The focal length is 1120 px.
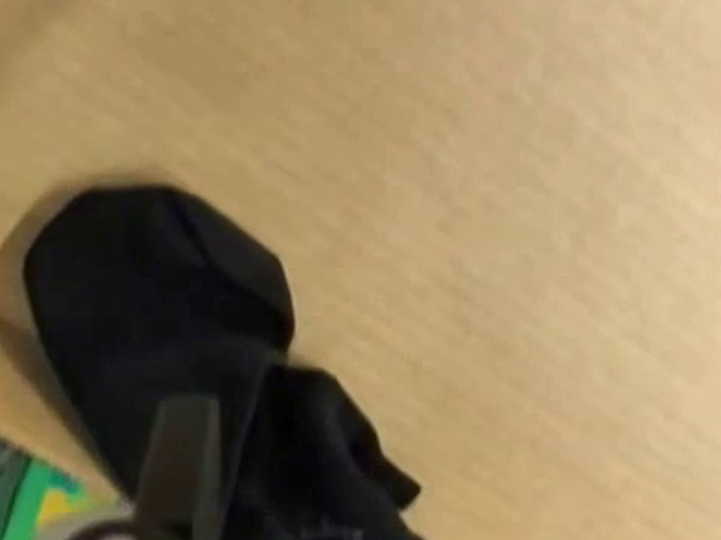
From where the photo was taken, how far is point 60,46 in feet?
0.97

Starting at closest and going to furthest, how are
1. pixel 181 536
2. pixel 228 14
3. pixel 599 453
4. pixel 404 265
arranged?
pixel 181 536, pixel 228 14, pixel 404 265, pixel 599 453

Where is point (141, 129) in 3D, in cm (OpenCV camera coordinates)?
(-6.0, -3.8, 30.6)

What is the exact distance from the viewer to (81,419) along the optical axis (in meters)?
0.30

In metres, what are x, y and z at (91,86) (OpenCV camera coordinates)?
(-0.072, -0.049, 0.301)

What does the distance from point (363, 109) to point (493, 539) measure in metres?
0.15

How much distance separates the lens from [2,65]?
0.30m

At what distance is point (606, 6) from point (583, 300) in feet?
0.28

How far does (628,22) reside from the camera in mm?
307

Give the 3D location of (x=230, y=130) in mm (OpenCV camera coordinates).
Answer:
(-36, -38, 308)

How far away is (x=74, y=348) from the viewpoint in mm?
302

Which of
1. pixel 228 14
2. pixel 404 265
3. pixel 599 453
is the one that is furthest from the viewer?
pixel 599 453

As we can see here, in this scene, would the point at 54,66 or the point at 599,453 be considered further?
the point at 599,453

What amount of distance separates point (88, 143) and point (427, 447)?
0.14m

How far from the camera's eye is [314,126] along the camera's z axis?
310 mm

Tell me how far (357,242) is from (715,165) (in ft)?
0.34

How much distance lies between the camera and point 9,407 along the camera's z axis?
294 millimetres

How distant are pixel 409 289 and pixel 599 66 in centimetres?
8.1

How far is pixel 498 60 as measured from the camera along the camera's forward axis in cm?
30.8

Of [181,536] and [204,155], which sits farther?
[204,155]

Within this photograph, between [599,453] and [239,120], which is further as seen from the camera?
[599,453]

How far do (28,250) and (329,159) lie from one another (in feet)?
0.29

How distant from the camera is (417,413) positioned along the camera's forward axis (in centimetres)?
34.0
